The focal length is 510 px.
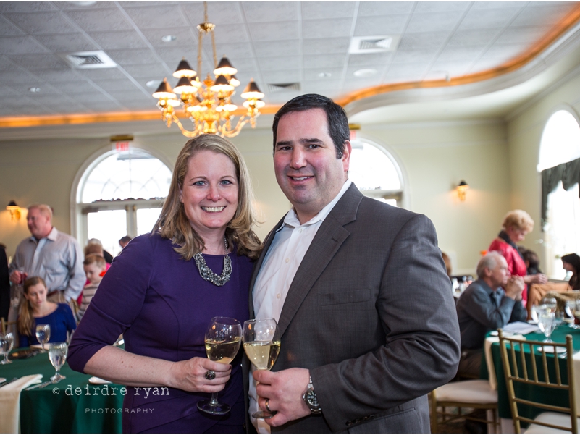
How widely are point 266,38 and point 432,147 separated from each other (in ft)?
17.0

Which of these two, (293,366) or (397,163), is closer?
(293,366)

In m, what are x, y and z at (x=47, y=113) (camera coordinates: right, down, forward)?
(-4.57, -1.96, 9.70)

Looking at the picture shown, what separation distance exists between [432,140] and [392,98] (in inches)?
77.7

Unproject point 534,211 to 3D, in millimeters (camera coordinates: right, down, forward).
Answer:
(4328, -102, 9085)

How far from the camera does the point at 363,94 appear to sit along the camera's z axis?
30.0ft

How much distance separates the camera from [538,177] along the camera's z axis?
888 centimetres

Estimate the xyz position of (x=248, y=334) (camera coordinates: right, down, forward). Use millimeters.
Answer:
(-111, 313, 1381)

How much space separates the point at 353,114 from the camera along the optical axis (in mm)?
9427

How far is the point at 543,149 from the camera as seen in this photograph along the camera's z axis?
8663mm

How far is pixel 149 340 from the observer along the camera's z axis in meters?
1.63

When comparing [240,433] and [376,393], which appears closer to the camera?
[376,393]

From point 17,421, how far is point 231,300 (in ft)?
5.46

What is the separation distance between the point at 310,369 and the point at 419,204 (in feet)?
30.4

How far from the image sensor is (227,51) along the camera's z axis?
6.67 metres

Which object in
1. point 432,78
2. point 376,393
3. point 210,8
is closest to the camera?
point 376,393

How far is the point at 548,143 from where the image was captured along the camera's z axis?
852 centimetres

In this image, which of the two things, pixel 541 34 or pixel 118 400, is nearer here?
pixel 118 400

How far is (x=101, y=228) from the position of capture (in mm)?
10985

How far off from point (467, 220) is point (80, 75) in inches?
292

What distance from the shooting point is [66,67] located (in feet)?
23.2

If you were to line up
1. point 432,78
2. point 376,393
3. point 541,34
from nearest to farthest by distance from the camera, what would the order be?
point 376,393 < point 541,34 < point 432,78

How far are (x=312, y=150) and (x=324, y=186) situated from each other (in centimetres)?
12
